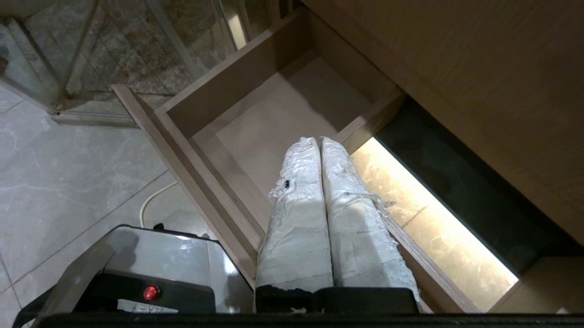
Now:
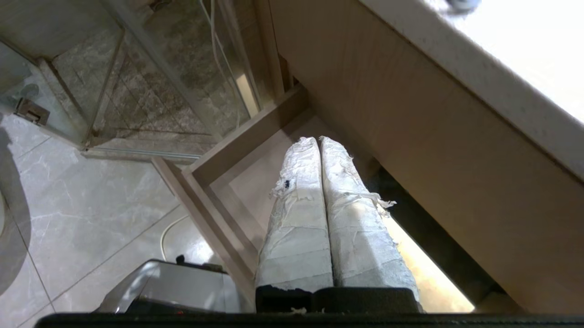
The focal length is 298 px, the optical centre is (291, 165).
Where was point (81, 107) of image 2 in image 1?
[54, 69]
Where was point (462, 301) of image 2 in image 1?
[501, 271]
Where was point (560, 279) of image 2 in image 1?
out of view
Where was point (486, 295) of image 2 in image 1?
[532, 263]
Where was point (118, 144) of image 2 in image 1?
[95, 107]
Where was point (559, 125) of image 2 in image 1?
out of view
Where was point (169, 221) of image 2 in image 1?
[150, 192]
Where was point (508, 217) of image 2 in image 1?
out of view
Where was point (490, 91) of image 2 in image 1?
out of view
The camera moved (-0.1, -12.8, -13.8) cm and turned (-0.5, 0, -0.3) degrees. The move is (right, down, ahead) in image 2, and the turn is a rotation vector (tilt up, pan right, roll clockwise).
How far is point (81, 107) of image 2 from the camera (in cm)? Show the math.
Match in image 1: (54, 69)
Lens distortion: small
Without the rotation = (54, 69) rotated by (0.5, 0, 0.3) degrees = (54, 65)
Disparity in y = 65 - 107 = -42 px
Pixels from centre = 65 - 165 = -100 px
Depth = (focal length × move down - pixels from centre × move ahead) / disparity = (298 × (-12.8) - (-100) × (-13.8)) / (-42) = (-3814.4 - 1380) / (-42) = -5194.4 / (-42) = 123.7 cm
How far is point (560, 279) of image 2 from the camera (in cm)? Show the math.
Match in image 1: out of view, so can't triangulate
Estimated depth ≈ 36.5 cm
